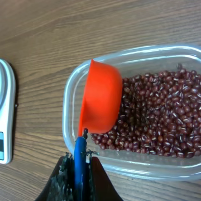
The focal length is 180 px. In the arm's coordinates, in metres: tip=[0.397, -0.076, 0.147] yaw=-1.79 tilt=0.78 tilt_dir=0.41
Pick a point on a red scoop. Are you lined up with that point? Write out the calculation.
Red scoop: at (100, 103)
Spot straight below the gripper: (141, 148)
Offset right in the picture ≈ -0.008 m
Offset up in the picture ≈ 0.039 m
Picture right, in the arm's axes = (cos(yaw), sin(yaw)) = (cos(-1.79), sin(-1.79)) = (-0.217, -0.976)
Picture up, in the arm's axes = (-sin(yaw), cos(yaw)) = (0.976, -0.217)
Move = offset right × picture right + offset up × picture up = -0.008 × (-0.217, -0.976) + 0.039 × (0.976, -0.217) = (0.040, -0.001) m
Target = tip + move = (0.397, -0.076) + (0.040, -0.001) = (0.437, -0.077) m
Length of the move = √(0.040² + (-0.001)²) = 0.040 m
Lined up (within 0.02 m)? 0.040 ≥ 0.02, so no
